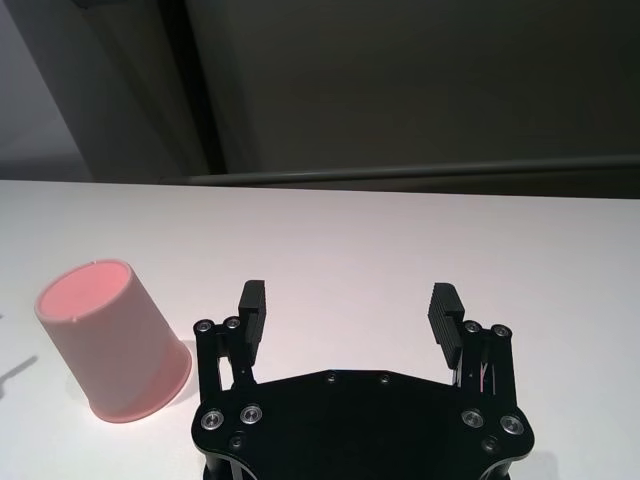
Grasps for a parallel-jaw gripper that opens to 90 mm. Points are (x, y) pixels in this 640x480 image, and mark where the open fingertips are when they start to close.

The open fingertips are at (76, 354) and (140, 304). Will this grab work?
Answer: No

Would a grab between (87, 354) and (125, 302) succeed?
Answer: No

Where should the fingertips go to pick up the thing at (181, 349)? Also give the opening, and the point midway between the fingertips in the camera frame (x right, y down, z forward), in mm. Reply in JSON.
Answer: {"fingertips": [[41, 367], [168, 293]], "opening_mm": 76, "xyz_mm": [-126, 49, 231]}

